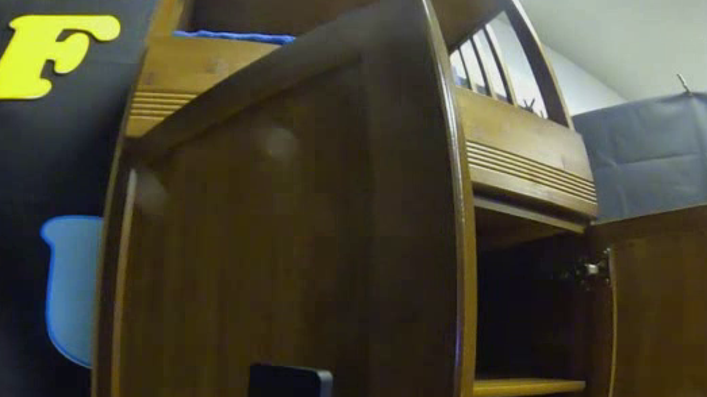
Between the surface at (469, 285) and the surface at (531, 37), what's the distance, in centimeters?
That's roughly 76.5cm.
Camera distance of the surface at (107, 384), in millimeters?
Close to 261mm.
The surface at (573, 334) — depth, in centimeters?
50.3cm or so.
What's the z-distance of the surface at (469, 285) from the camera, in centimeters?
Maybe 13.4cm.
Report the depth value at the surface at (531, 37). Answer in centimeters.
Approximately 71.6cm.
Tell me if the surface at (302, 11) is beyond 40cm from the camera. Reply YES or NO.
YES
